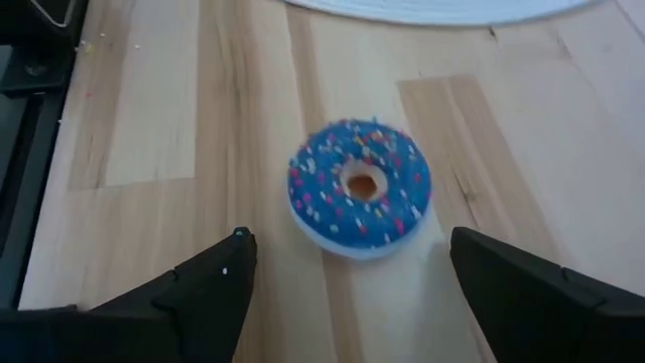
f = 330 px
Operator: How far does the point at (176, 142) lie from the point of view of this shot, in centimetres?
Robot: 12.3 cm
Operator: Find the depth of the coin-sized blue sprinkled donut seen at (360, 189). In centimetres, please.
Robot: 10.2 cm
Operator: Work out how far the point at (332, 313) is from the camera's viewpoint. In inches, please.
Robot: 3.9 in
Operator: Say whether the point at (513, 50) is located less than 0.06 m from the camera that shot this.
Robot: no
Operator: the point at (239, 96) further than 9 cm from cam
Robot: yes
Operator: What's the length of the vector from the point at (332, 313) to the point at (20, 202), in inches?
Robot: 4.4 in
